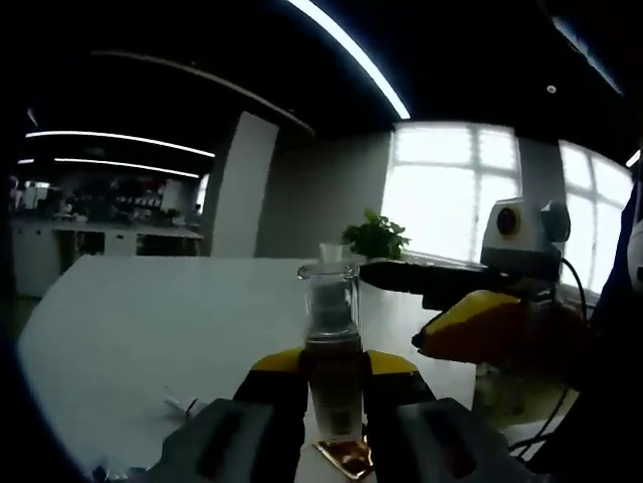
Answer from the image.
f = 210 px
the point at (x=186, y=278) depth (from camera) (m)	0.58
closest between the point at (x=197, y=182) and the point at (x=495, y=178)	point at (x=495, y=178)
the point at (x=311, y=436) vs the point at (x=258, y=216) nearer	point at (x=311, y=436)
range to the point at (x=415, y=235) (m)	2.38
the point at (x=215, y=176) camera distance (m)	2.53
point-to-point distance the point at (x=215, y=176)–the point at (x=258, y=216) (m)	0.89
